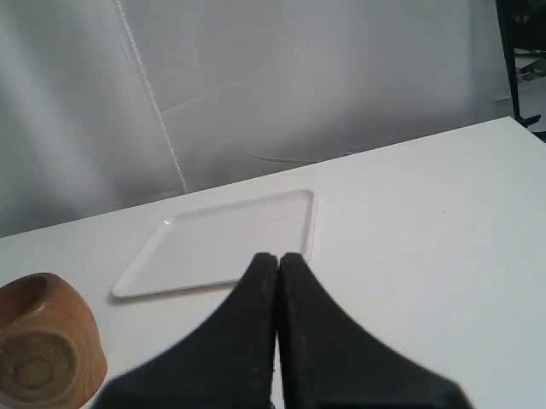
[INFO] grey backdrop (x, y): 299,77
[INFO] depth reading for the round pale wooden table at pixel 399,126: not in the image
